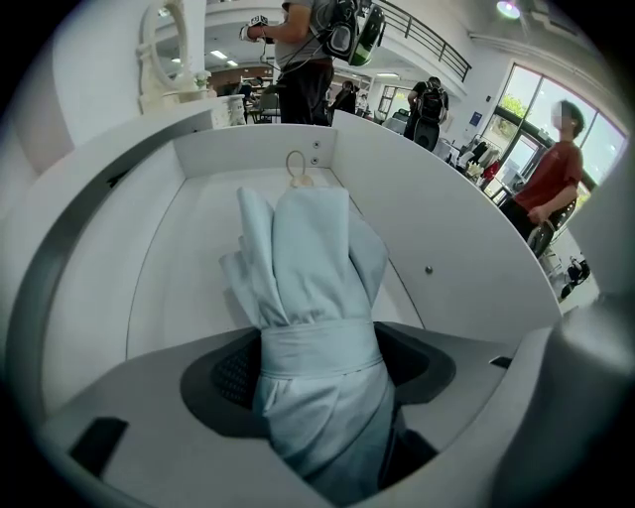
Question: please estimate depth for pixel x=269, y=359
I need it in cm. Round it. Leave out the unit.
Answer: 8

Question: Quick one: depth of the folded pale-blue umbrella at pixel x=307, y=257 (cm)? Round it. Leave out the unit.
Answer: 9

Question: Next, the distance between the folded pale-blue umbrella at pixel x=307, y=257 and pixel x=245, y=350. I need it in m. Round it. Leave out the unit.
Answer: 0.07

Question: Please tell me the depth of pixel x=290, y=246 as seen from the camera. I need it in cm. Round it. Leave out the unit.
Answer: 9

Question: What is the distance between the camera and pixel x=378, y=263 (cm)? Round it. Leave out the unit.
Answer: 10

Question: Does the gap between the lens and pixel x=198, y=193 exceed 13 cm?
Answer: yep

